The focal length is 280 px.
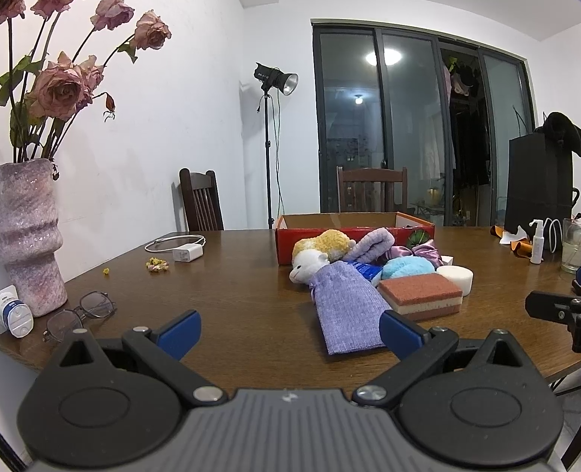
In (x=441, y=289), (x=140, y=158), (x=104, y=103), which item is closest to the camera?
(x=441, y=289)

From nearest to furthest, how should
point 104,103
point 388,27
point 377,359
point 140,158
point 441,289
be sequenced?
1. point 377,359
2. point 441,289
3. point 104,103
4. point 140,158
5. point 388,27

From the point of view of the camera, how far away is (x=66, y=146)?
1.487ft

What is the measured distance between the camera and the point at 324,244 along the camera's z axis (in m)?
0.473

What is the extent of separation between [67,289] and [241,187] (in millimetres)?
1768

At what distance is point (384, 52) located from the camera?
2005mm

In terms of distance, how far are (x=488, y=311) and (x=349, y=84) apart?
2.321m

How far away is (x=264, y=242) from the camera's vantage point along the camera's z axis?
74.9 centimetres

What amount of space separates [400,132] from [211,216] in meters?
1.780

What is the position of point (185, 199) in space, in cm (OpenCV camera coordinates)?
(-40.0, -14.2, 101.3)

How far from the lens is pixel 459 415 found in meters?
0.043

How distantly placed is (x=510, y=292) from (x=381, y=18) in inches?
100.61

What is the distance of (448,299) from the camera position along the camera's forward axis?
30.0 centimetres

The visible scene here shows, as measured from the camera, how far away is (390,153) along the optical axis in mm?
2165

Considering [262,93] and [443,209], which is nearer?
[262,93]

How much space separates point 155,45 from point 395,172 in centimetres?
134.4

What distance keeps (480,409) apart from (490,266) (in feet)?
1.820

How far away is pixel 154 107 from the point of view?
0.825m

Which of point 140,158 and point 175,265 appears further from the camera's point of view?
point 140,158

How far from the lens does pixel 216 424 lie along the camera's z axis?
0.154ft

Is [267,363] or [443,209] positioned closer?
[267,363]

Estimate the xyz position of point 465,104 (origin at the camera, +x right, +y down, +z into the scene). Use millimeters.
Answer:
(1919, -1457, 2390)

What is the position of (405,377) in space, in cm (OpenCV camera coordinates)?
(3.1, 3.8, 6.4)
